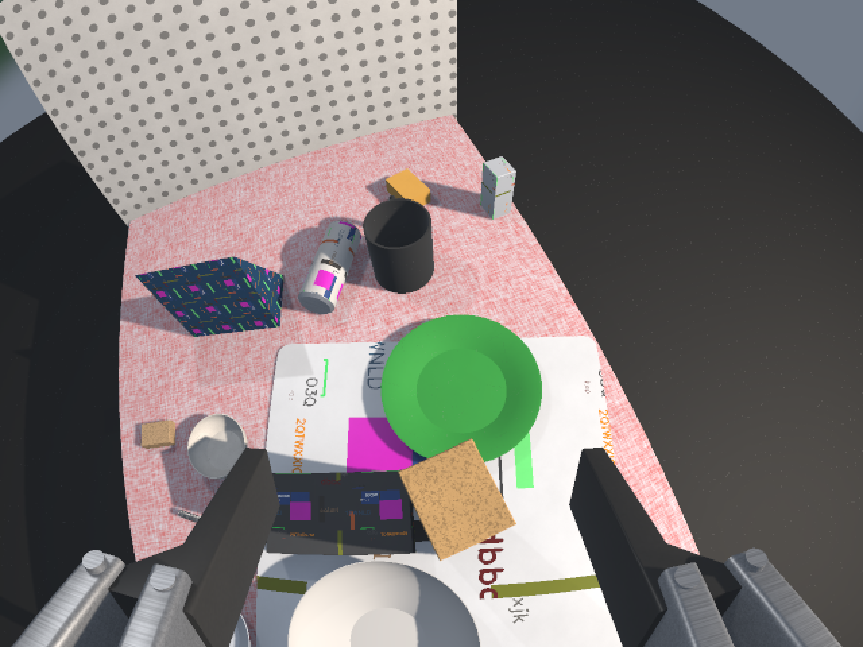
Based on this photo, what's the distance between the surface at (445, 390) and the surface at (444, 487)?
26.0 cm
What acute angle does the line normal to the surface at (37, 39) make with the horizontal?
0°
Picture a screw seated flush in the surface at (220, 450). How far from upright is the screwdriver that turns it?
0°
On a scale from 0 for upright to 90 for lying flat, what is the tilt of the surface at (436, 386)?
90°
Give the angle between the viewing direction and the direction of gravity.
29°
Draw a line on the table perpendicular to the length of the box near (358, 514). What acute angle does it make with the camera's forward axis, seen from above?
4°
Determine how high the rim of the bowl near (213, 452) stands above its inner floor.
2.5 cm
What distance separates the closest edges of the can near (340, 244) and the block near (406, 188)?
9.2 cm
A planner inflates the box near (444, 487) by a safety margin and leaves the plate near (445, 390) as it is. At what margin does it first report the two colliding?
1.7 cm
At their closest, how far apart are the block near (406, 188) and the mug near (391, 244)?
3.8 cm
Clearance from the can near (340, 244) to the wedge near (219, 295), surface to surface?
3.5 cm
